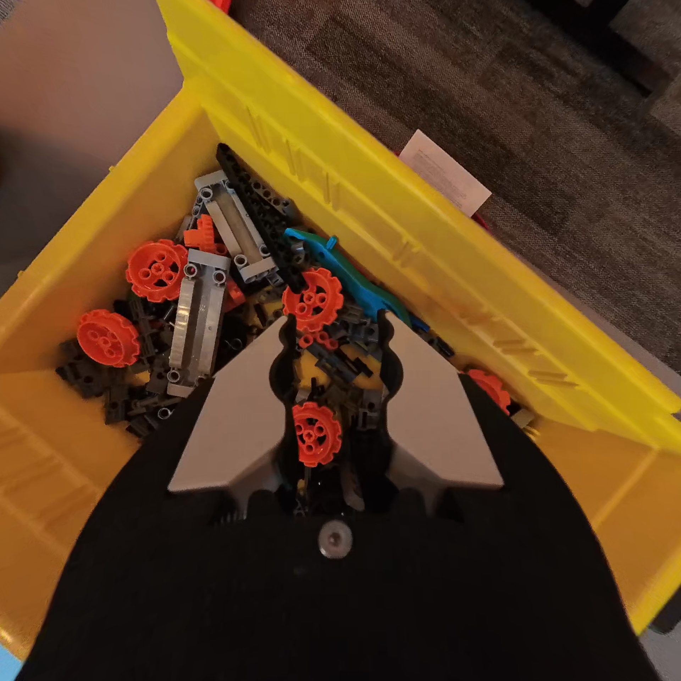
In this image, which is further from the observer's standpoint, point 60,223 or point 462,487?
point 60,223

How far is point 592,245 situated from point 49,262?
1.252 metres

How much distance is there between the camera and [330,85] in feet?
3.011

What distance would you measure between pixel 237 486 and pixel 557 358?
13.1cm

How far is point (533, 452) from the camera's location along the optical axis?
2.71 inches

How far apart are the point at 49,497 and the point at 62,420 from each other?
0.051 m

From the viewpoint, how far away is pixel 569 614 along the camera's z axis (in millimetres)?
42

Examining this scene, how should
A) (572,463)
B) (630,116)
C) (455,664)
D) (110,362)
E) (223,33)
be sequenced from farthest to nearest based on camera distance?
(630,116)
(110,362)
(572,463)
(223,33)
(455,664)

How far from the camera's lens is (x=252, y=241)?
0.180 m

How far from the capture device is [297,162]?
136mm

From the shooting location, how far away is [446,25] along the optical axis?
0.917m

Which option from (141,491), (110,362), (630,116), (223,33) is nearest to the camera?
(141,491)

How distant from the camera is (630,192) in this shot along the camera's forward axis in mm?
915

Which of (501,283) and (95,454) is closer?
(501,283)

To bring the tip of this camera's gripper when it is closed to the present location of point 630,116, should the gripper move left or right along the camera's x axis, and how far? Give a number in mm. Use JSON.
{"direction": "right", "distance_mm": 932}

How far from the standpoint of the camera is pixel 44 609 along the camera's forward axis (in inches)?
4.21

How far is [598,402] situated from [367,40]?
126.7 cm

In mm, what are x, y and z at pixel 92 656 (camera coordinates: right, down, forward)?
(-33, 43, 38)

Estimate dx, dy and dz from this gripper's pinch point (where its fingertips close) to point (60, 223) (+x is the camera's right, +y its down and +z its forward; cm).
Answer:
(-19.7, -7.0, 4.9)

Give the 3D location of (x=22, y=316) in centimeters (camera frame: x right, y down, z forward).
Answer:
(-17.0, -1.3, 15.3)

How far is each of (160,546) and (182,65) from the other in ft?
0.626

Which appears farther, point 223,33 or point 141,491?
point 223,33

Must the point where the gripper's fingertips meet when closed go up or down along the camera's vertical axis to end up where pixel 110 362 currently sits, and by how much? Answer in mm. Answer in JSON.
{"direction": "down", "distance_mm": 27}

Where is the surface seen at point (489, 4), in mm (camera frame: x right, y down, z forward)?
(479, -1078, 917)

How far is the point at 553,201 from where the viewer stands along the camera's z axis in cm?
91.5

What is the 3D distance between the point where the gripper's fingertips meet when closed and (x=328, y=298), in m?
0.021

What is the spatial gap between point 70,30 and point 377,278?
28.2cm
